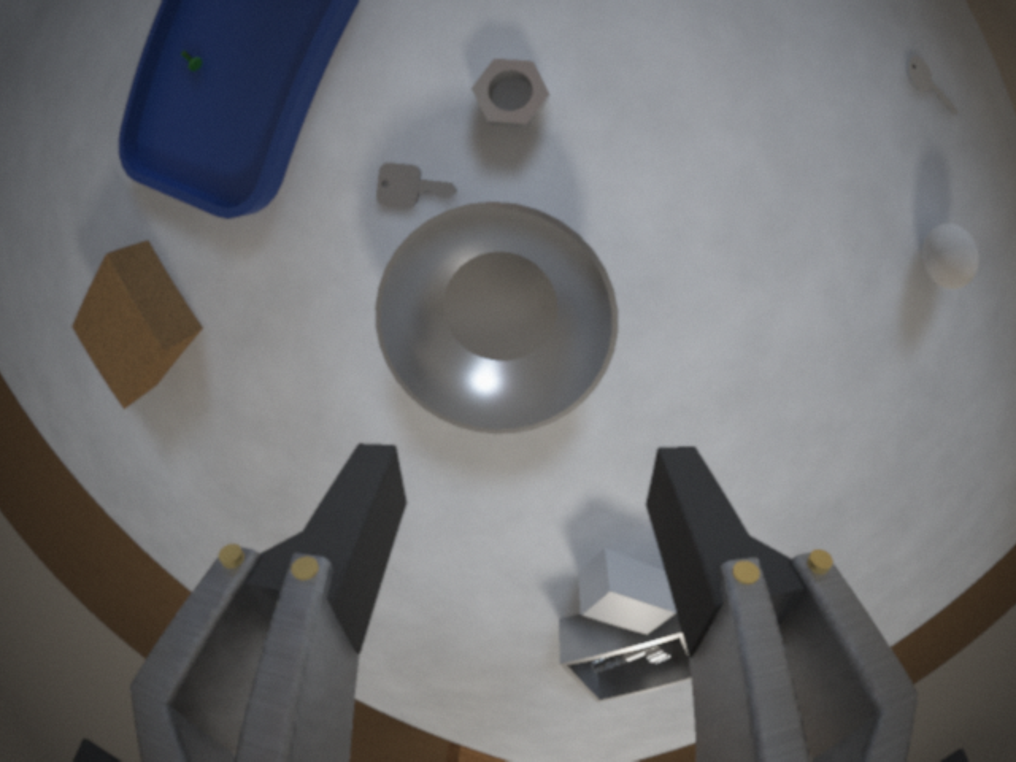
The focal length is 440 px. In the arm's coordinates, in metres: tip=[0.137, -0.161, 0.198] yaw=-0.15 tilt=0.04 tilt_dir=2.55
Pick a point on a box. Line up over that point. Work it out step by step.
Box: at (624, 592)
Spot straight below the gripper: (537, 300)
Offset right in the image ≈ 0.067 m
Offset up in the image ≈ -0.195 m
Image right, in the arm's axes = (cos(yaw), sin(yaw)) = (cos(-0.15), sin(-0.15)) = (0.989, -0.149)
Image up, in the arm's axes = (-sin(yaw), cos(yaw)) = (0.149, 0.989)
Move = offset right * image right + offset up * image up = 0.067 * (0.989, -0.149) + (-0.195) * (0.149, 0.989) = (0.037, -0.203) m
New position = tip + move = (0.137, -0.161) + (0.037, -0.203) = (0.174, -0.364) m
Distance to move = sqrt(0.037^2 + (-0.203)^2) = 0.206 m
Lined up already (within 0.02 m)? 0.206 >= 0.02, so no
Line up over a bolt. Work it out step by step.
Bolt: at (192, 61)
Spot straight below the gripper: (537, 300)
Offset right in the image ≈ -0.205 m
Offset up in the image ≈ 0.164 m
Image right, in the arm's axes = (cos(yaw), sin(yaw)) = (cos(-0.15), sin(-0.15)) = (0.989, -0.149)
Image up, in the arm's axes = (-sin(yaw), cos(yaw)) = (0.149, 0.989)
Move = offset right * image right + offset up * image up = -0.205 * (0.989, -0.149) + 0.164 * (0.149, 0.989) = (-0.178, 0.193) m
New position = tip + move = (0.137, -0.161) + (-0.178, 0.193) = (-0.041, 0.032) m
Distance to move = sqrt((-0.178)^2 + 0.193^2) = 0.263 m
Lined up already (within 0.02 m)? 0.263 >= 0.02, so no
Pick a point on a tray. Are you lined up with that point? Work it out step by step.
Tray: at (227, 97)
Spot straight below the gripper: (537, 300)
Offset right in the image ≈ -0.182 m
Offset up in the image ≈ 0.134 m
Image right, in the arm's axes = (cos(yaw), sin(yaw)) = (cos(-0.15), sin(-0.15)) = (0.989, -0.149)
Image up, in the arm's axes = (-sin(yaw), cos(yaw)) = (0.149, 0.989)
Move = offset right * image right + offset up * image up = -0.182 * (0.989, -0.149) + 0.134 * (0.149, 0.989) = (-0.160, 0.160) m
New position = tip + move = (0.137, -0.161) + (-0.160, 0.160) = (-0.023, -0.001) m
Distance to move = sqrt((-0.160)^2 + 0.160^2) = 0.226 m
Lined up (within 0.02 m)? 0.226 >= 0.02, so no
